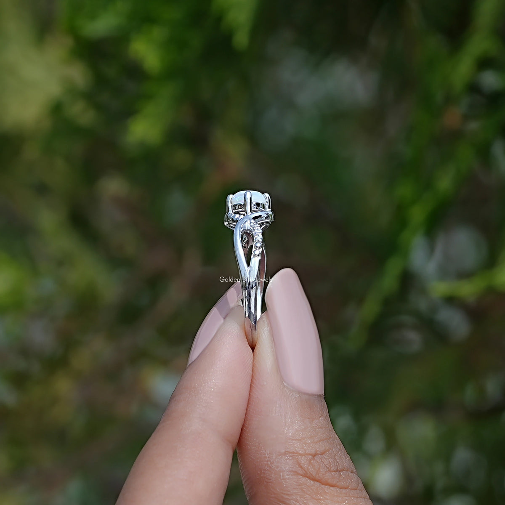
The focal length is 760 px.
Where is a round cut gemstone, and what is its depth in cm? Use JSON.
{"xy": [255, 201], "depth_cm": 12.1}
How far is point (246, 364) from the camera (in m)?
0.108
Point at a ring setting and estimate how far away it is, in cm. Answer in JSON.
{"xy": [245, 240], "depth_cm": 12.3}
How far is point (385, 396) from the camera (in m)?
0.155
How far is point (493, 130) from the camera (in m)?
0.138
